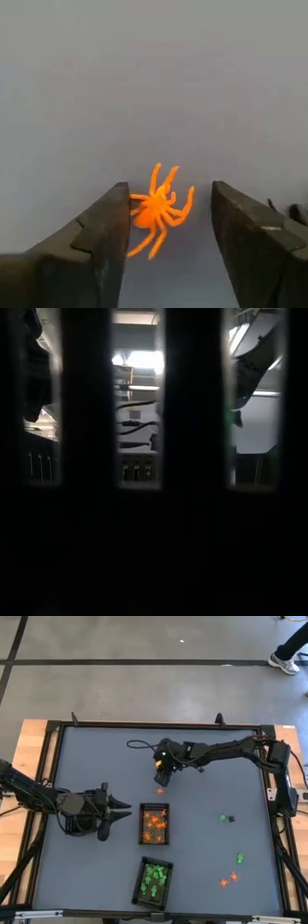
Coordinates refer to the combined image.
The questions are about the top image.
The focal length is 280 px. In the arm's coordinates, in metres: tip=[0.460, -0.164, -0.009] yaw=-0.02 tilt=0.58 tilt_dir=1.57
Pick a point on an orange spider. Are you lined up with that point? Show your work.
Orange spider: pixel (160, 206)
Spot straight below the gripper: (167, 201)
Gap right in the picture ≈ -0.004 m
Gap up in the picture ≈ -0.002 m
Picture right, in the arm's axes = (cos(yaw), sin(yaw)) = (cos(-0.02), sin(-0.02)) = (1.000, -0.020)
Picture up, in the arm's axes = (-sin(yaw), cos(yaw)) = (0.020, 1.000)
Move = gap right × picture right + gap up × picture up = -0.004 × (1.000, -0.020) + (-0.002) × (0.020, 1.000) = (-0.004, -0.002) m
New position = tip + move = (0.460, -0.164) + (-0.004, -0.002) = (0.456, -0.166) m
Distance to move = √((-0.004)² + (-0.002)²) = 0.004 m
Lined up (within 0.02 m)? 0.004 < 0.02, so yes
